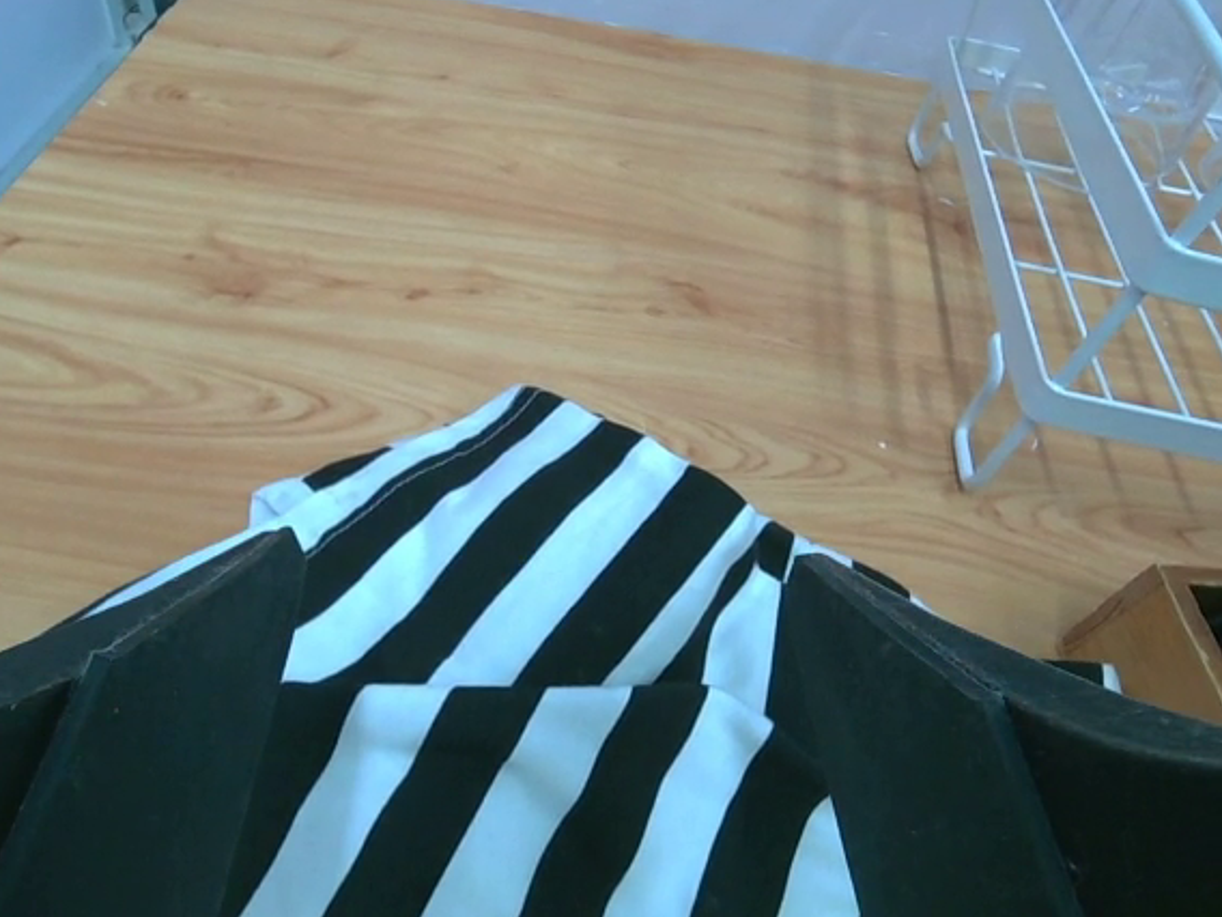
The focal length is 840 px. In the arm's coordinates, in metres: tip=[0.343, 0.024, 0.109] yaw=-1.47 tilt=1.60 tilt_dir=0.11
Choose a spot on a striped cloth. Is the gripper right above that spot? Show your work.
Striped cloth: pixel (538, 758)
Going straight down, the gripper lands at: (515, 726)
Offset right in the image ≈ 0.005 m
Offset up in the image ≈ -0.007 m
Image right, in the arm's axes = (cos(yaw), sin(yaw)) = (cos(-1.47), sin(-1.47)) = (0.101, -0.995)
Image up, in the arm's axes = (-sin(yaw), cos(yaw)) = (0.995, 0.101)
Move = offset right × image right + offset up × image up = 0.005 × (0.101, -0.995) + (-0.007) × (0.995, 0.101) = (-0.006, -0.006) m
Goal = tip + move = (0.343, 0.024) + (-0.006, -0.006) = (0.337, 0.018) m
Distance to move = √((-0.006)² + (-0.006)²) = 0.008 m
Lined up (within 0.02 m)? 0.008 < 0.02, so yes
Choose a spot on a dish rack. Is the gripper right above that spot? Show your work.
Dish rack: pixel (1055, 194)
Going straight down, the gripper lands at: (515, 726)
Offset right in the image ≈ 0.272 m
Offset up in the image ≈ 0.321 m
Image right, in the arm's axes = (cos(yaw), sin(yaw)) = (cos(-1.47), sin(-1.47)) = (0.101, -0.995)
Image up, in the arm's axes = (-sin(yaw), cos(yaw)) = (0.995, 0.101)
Move = offset right × image right + offset up × image up = 0.272 × (0.101, -0.995) + 0.321 × (0.995, 0.101) = (0.347, -0.238) m
Goal = tip + move = (0.343, 0.024) + (0.347, -0.238) = (0.690, -0.214) m
Distance to move = √(0.347² + (-0.238)²) = 0.421 m
Lined up (within 0.02 m)? 0.421 ≥ 0.02, so no
